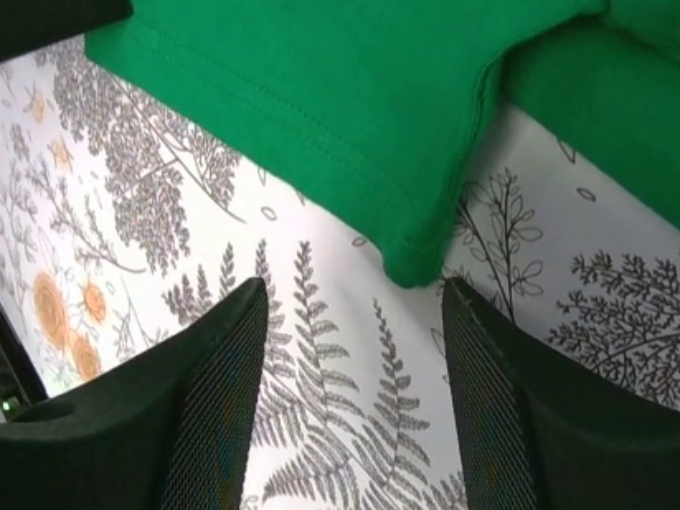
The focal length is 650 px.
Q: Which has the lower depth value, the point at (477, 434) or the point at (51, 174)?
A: The point at (477, 434)
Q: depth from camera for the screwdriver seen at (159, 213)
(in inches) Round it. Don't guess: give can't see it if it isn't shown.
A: can't see it
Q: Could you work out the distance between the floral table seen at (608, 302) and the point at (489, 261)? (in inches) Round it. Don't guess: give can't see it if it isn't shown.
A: 1 inch
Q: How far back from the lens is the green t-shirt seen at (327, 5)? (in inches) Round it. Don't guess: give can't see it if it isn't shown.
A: 6 inches
